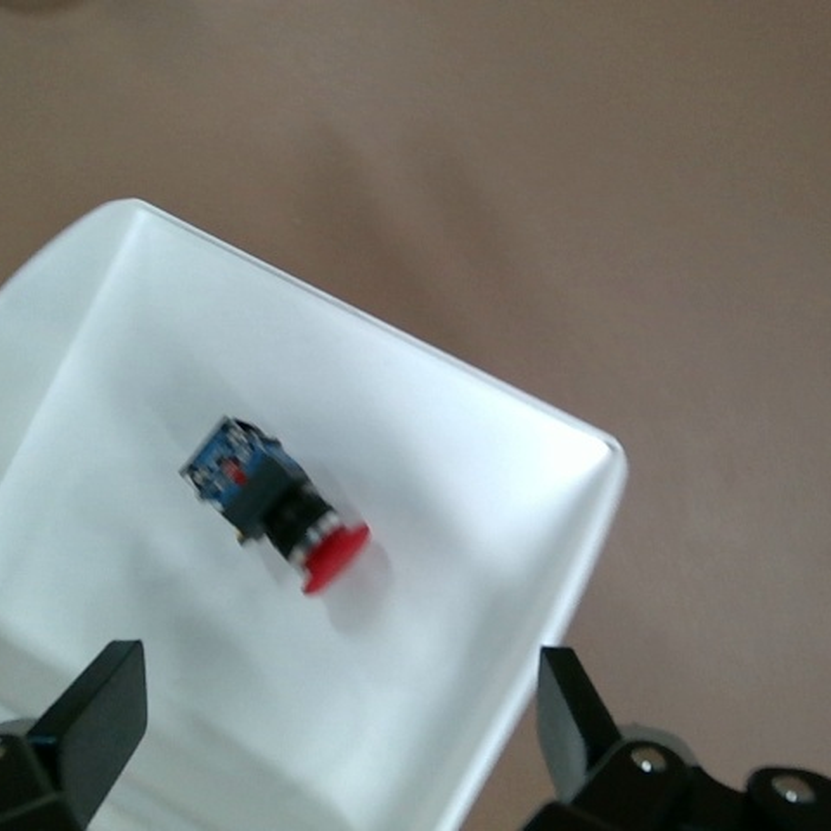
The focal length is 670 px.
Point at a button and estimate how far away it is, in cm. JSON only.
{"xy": [276, 502], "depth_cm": 28.5}
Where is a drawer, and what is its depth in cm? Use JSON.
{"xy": [77, 450], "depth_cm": 33.0}
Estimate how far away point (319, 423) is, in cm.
30.9
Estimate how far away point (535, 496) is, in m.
0.288
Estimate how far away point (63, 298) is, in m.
0.314
